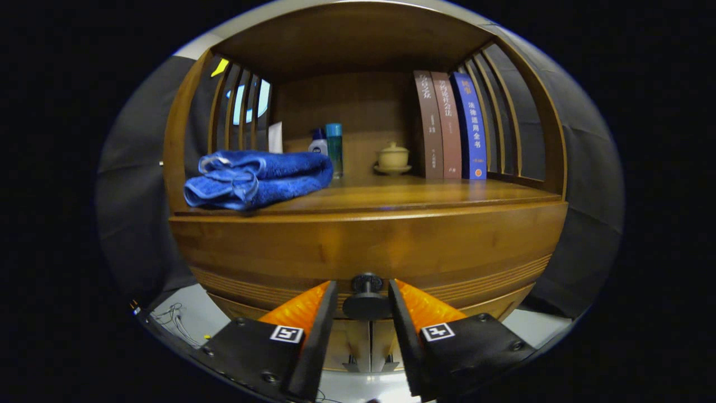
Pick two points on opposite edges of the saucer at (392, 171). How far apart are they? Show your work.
Actual size ≈ 7.5 cm
Opposite edges: (375, 170), (409, 170)
Size in pixels = 409 − 375 = 34 px
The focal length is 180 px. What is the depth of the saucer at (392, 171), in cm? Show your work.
Depth = focal length × actual size / size in pixels = 180 × 7.5 / 34 = 39.7 cm
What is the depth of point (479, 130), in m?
0.266
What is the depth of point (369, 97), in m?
0.413
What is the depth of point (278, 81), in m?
0.381
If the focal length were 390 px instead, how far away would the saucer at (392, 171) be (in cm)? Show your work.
Depth = focal length × actual size / size in pixels = 390 × 7.5 / 34 = 86.0 cm
